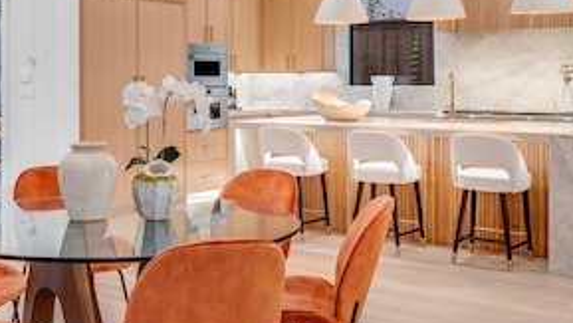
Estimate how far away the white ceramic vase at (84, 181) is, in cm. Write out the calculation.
Endpoints: (88, 141), (88, 222)
Actual size ≈ 29.5 cm
Size in pixels = 222 − 141 = 81 px
Focal length ≈ 800 px
Distance from the camera = focal length × actual size / size in pixels = 800 × 29.5 / 81 = 291.4 cm
